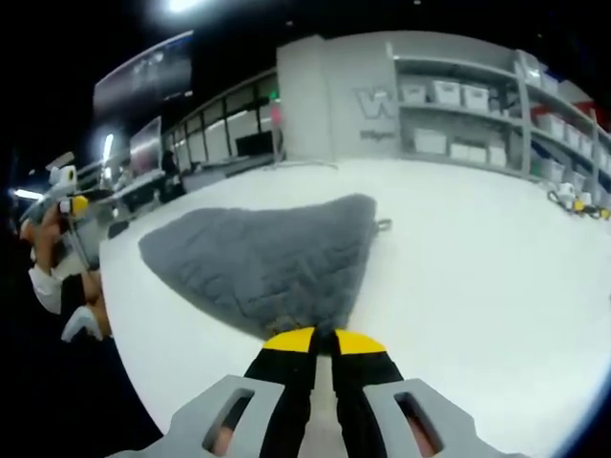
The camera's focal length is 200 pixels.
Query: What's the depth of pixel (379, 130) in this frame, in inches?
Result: It's 92.5 inches away.
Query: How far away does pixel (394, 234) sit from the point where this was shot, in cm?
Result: About 25.1 centimetres from the camera.
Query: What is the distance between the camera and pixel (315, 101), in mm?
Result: About 2328 millimetres.
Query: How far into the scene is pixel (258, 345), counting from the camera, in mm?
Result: 124 millimetres, roughly.
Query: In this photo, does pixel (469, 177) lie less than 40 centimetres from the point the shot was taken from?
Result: No.
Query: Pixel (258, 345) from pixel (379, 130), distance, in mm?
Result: Looks like 2823 millimetres.
